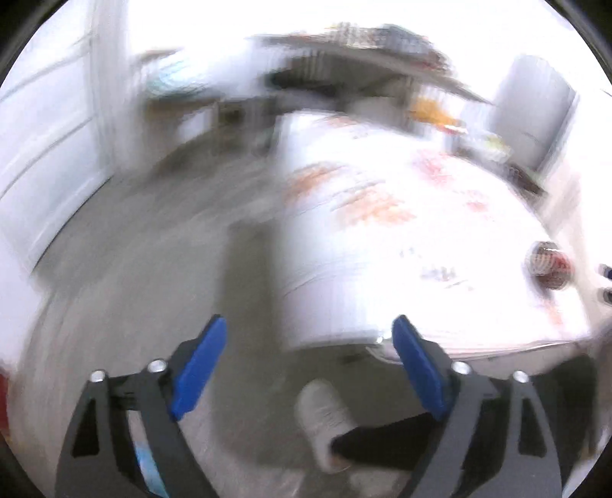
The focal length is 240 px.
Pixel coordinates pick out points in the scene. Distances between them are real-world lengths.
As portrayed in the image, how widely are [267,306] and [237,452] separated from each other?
1.364 feet

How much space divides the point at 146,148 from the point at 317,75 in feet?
5.091

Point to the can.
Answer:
[549, 264]

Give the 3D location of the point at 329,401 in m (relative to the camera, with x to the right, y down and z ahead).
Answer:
(0.054, 0.342, 0.493)

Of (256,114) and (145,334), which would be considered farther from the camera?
(256,114)

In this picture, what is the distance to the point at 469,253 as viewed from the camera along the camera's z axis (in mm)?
251

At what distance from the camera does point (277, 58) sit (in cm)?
124.2

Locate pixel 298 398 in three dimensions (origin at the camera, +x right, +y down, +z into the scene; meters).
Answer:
(-0.019, 0.334, 0.496)

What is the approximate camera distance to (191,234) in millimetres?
796

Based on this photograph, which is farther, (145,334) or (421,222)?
(145,334)

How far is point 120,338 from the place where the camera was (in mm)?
498

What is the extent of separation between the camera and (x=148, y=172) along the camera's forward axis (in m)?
0.992

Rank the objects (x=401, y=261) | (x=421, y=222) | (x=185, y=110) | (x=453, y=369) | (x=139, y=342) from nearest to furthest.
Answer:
(x=453, y=369) < (x=401, y=261) < (x=421, y=222) < (x=139, y=342) < (x=185, y=110)

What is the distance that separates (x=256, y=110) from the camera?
3.402ft

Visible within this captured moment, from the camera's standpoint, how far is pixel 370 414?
49.6cm

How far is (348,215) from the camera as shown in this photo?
0.833 ft

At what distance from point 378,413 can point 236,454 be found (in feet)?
1.222

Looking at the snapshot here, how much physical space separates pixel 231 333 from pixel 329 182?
0.479 meters
